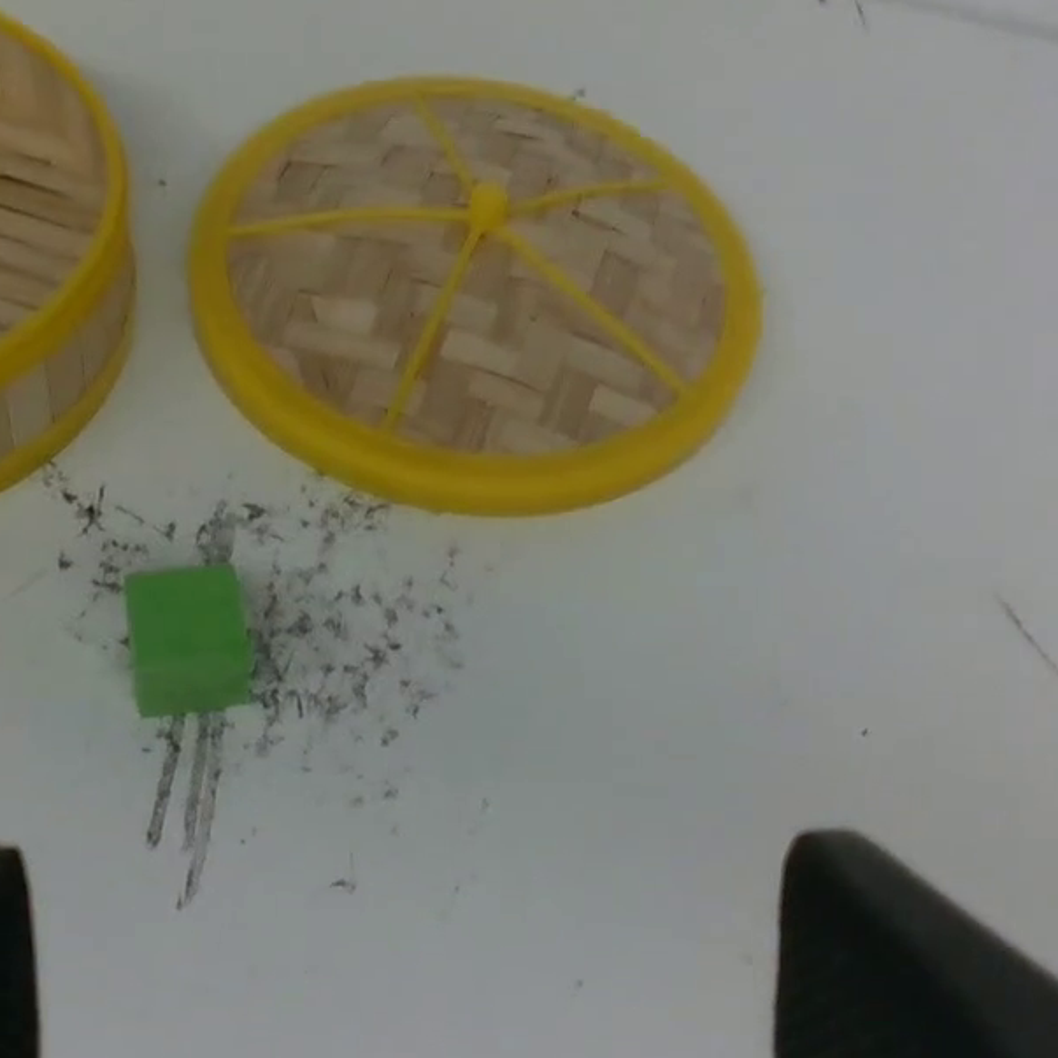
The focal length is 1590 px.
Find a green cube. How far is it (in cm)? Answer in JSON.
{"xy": [190, 653], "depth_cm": 48.1}
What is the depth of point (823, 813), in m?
0.500
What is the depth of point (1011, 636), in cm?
54.6
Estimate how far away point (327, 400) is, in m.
0.563
